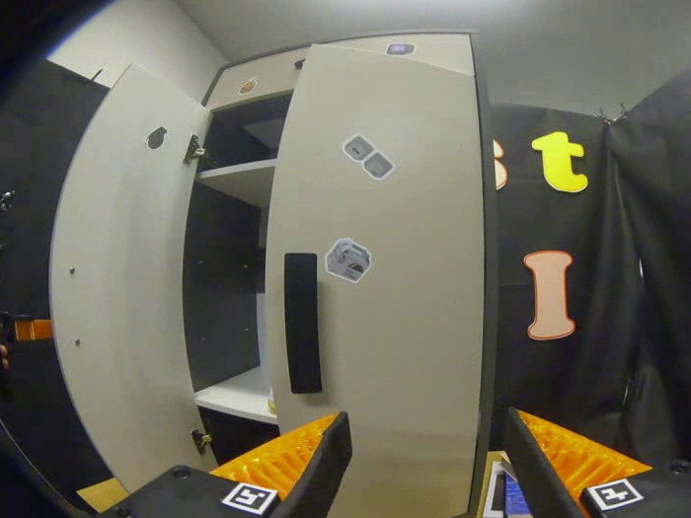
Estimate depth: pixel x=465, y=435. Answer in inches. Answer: 13.7 inches
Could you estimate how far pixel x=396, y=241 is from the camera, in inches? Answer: 14.9 inches
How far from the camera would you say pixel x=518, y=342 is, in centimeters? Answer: 85.3 centimeters
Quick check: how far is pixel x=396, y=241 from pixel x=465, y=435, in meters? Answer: 0.315 meters
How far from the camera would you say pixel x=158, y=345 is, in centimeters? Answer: 42.6 centimeters
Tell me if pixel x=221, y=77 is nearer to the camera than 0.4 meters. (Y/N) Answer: N
